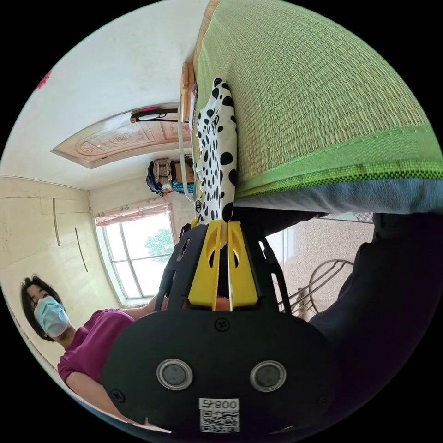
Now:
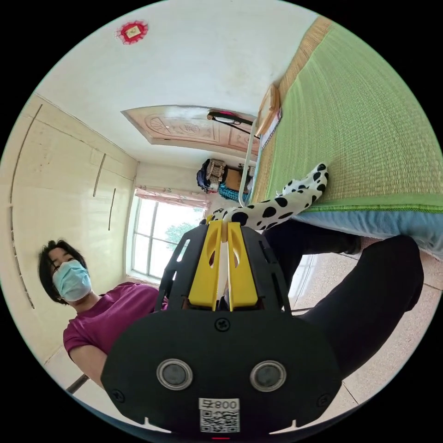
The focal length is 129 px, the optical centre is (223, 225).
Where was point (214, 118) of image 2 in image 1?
[138, 119]
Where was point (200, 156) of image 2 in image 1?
[142, 161]
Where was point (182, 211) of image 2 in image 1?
[147, 222]
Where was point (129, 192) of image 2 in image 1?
[90, 225]
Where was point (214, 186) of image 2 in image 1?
[167, 186]
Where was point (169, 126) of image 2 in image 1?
[99, 144]
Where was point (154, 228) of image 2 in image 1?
[128, 249]
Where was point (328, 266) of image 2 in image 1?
[303, 233]
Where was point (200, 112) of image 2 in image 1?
[123, 119]
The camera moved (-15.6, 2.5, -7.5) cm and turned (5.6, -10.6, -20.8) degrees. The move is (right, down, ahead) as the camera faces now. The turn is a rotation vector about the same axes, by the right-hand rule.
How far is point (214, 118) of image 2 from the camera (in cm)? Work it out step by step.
Match in image 1: (138, 119)
Lens distortion: too large to triangulate
Depth by eye ~ 112.1 cm
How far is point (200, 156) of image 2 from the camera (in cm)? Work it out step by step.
Match in image 1: (142, 161)
Lens distortion: too large to triangulate
Depth by eye ~ 226.5 cm
